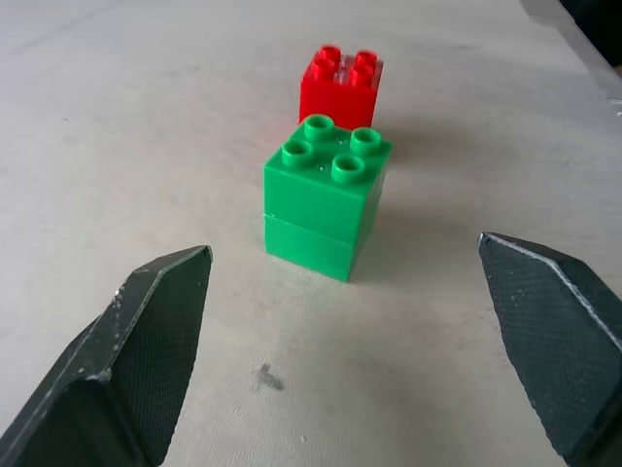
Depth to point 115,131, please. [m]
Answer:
0.19 m.
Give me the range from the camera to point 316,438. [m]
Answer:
0.10 m.
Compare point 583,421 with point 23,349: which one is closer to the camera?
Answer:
Point 583,421.
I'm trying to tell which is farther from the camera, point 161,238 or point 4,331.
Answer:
Point 161,238.
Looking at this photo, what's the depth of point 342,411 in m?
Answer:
0.11 m.
